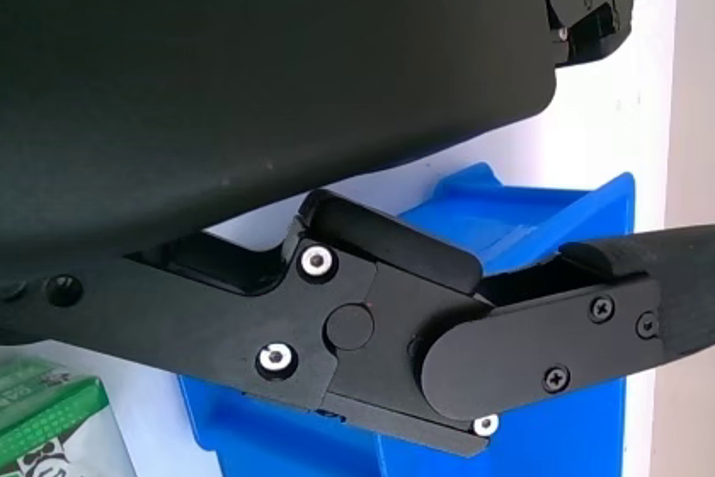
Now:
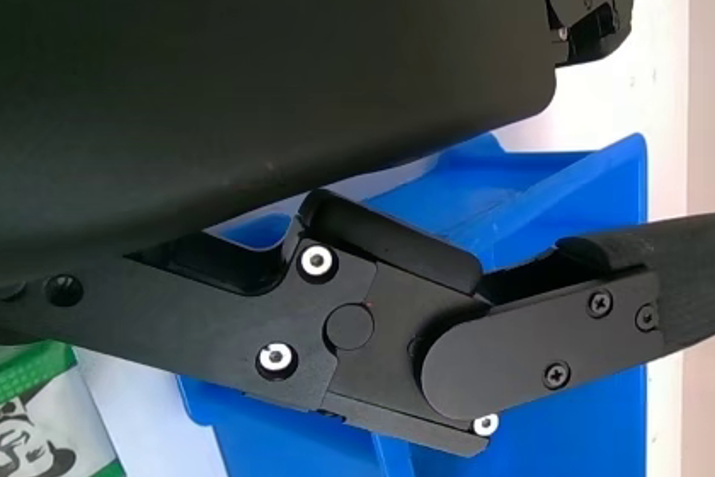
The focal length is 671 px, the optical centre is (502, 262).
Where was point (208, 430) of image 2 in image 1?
[213, 454]
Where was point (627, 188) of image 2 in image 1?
[616, 224]
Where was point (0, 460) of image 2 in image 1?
out of view
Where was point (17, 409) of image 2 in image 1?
[56, 449]
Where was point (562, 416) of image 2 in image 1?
[543, 434]
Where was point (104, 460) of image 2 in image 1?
out of view
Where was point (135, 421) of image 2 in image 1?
[147, 447]
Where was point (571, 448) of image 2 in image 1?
[550, 465]
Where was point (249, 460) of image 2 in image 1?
out of view
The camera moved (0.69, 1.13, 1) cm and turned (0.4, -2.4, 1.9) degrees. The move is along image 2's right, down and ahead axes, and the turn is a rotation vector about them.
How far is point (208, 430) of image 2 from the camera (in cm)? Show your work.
Same point in image 1: (213, 454)
Lens distortion: small
Corrected for the turn = (213, 454) rotated by (-0.4, 2.4, -1.9) degrees = (252, 465)
Shift in x = 252 - 208 = 44 px
Pixels from centre = 252 - 502 = -250 px
Depth = (focal length * move right - pixels from centre * move ahead) / shift = (671 * 0.69 - (-250) * 1) / 44 = (462.99 - (-250)) / 44 = 712.99 / 44 = 16.2 cm
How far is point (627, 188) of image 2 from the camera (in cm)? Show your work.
Same point in image 1: (616, 224)
Lens distortion: small
Corrected for the turn = (616, 224) rotated by (-0.4, 2.4, -1.9) degrees = (644, 224)
Shift in y = 224 - 188 = 36 px
Pixels from centre = 224 - 262 = -38 px
Depth = (focal length * move down - pixels from centre * move ahead) / shift = (671 * 1.13 - (-38) * 1) / 36 = (758.23 - (-38)) / 36 = 796.23 / 36 = 22.1 cm
